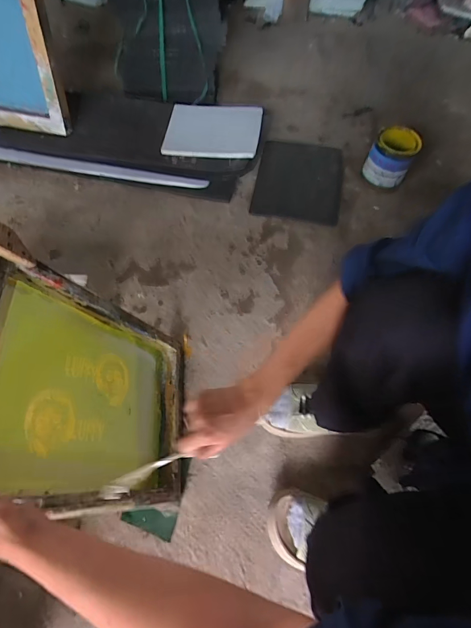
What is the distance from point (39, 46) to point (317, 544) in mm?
1099

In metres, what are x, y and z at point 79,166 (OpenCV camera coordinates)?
(-0.415, -0.392, 0.919)

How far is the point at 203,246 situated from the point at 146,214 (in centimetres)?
18.8

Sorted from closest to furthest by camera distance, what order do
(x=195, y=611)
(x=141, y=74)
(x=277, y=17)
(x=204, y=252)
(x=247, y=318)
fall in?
1. (x=195, y=611)
2. (x=247, y=318)
3. (x=204, y=252)
4. (x=141, y=74)
5. (x=277, y=17)

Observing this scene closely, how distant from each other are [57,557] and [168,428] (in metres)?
0.380

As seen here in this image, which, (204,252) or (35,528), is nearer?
(35,528)

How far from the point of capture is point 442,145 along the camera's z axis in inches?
44.71

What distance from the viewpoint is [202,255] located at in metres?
0.848

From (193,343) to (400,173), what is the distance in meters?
0.720

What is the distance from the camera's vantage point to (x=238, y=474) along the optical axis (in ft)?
2.050

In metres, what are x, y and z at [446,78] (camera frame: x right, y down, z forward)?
(0.797, -0.889, 1.300)

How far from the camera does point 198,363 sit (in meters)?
0.721

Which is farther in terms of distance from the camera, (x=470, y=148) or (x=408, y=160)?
(x=470, y=148)

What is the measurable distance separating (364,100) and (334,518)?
1.511 metres

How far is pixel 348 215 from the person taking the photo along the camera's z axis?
94.0cm

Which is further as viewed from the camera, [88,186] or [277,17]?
[277,17]

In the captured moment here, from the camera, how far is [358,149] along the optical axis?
107.5 centimetres

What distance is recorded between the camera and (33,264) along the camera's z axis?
16.37 inches

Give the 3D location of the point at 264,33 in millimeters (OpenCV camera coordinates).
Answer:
(130, -1247, 1535)

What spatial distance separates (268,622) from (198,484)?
407mm

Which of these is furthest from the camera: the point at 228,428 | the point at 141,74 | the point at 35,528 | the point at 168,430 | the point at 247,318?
the point at 141,74

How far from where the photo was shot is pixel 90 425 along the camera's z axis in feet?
1.621

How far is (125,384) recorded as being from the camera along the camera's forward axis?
1.919ft
